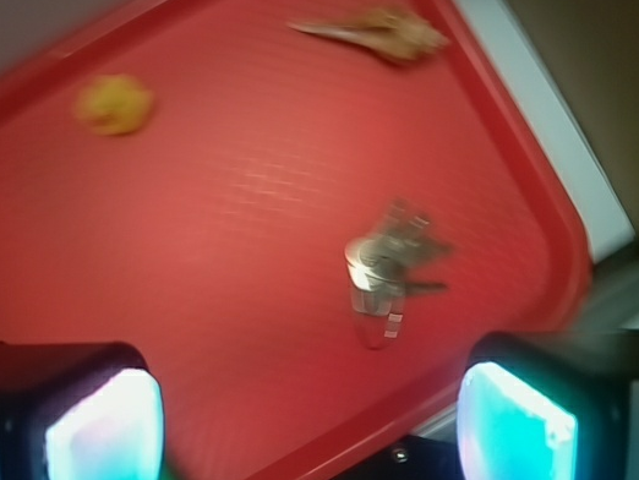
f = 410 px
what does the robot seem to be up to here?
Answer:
Probably picking up small objects.
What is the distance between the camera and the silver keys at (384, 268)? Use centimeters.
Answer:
Around 24.0 cm.
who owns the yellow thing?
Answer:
Can't tell from a photo.
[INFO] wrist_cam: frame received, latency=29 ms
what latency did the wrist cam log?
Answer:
The logged latency was 29 ms.
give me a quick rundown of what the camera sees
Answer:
A red tray with rounded corners fills most of the view, holding a bunch of silver keys, a yellow lump and a tan, pointed shell-like object. Two dark gripper fingers with glowing pads show at the bottom corners. The picture is a bit blurry.
